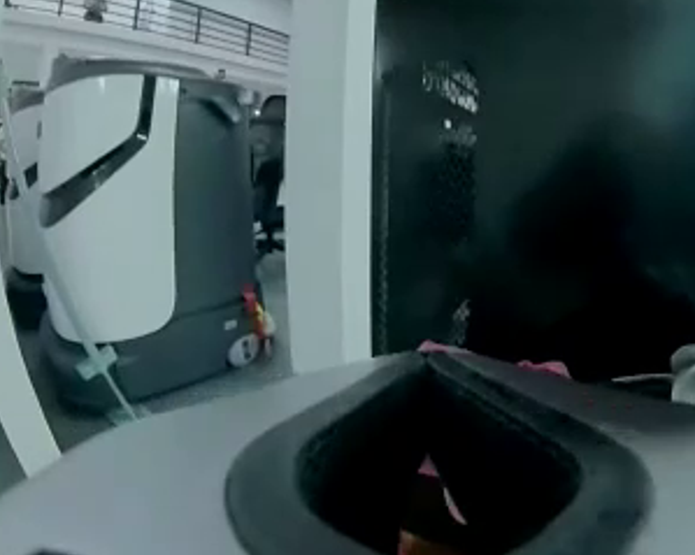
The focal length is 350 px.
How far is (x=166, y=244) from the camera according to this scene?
3.517 feet

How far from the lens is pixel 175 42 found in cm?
517.7

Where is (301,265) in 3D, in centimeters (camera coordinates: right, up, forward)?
(-15.4, 3.7, 119.5)

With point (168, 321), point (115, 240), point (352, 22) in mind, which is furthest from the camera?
point (168, 321)

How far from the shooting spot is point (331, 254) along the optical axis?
1.092 m

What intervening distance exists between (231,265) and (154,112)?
0.564 metres

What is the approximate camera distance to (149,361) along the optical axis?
1.092 metres

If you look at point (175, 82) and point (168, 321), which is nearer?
point (175, 82)

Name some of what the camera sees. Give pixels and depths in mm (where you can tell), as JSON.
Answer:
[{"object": "fridge", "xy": [668, 156]}, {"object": "white pillar", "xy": [331, 61], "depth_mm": 886}]

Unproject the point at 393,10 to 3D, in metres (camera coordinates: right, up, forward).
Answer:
(0.024, 0.172, 0.184)

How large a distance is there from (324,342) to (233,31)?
282.34 inches

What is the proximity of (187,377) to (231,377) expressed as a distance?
165 mm

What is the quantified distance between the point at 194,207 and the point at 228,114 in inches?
12.93

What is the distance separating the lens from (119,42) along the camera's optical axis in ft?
14.652

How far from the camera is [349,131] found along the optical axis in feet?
3.103

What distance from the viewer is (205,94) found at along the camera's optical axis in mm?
1019

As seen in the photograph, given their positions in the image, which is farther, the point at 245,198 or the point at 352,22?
the point at 245,198

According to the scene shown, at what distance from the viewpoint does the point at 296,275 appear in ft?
4.017
